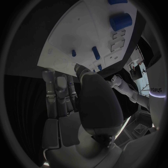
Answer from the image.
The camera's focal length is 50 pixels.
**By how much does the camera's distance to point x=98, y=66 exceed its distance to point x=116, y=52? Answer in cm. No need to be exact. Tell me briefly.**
Estimated 9 cm.

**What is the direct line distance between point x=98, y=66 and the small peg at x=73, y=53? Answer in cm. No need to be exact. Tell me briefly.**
Somewhere around 20 cm.

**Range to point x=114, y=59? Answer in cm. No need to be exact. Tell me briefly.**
About 26 cm.

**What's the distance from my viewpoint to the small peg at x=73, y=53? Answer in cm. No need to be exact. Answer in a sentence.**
It's 13 cm away.

